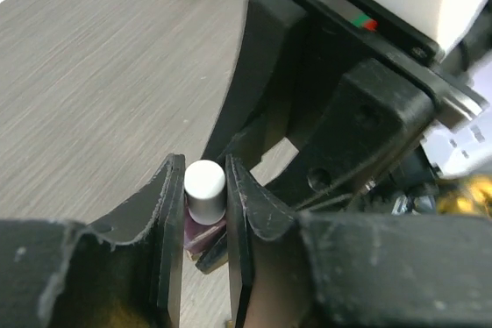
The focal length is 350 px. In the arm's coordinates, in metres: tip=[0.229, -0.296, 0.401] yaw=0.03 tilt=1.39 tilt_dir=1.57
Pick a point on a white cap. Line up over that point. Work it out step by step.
White cap: at (204, 176)
Spot straight below the gripper: (163, 265)
Gap right in the picture ≈ -0.002 m
Gap up in the picture ≈ -0.013 m (measured parallel to the ground, though from here the point appears above the landing spot)
Picture right, in the arm's axes = (cos(yaw), sin(yaw)) = (cos(0.03), sin(0.03)) = (1.000, 0.030)
Picture up, in the arm's axes = (-sin(yaw), cos(yaw)) = (-0.030, 1.000)
Move = gap right × picture right + gap up × picture up = -0.002 × (1.000, 0.030) + (-0.013) × (-0.030, 1.000) = (-0.002, -0.013) m
Goal = tip + move = (0.229, -0.296) + (-0.002, -0.013) = (0.227, -0.309) m
Distance to move = √((-0.002)² + (-0.013)²) = 0.013 m
Lined up already (within 0.02 m)? 0.013 < 0.02, so yes
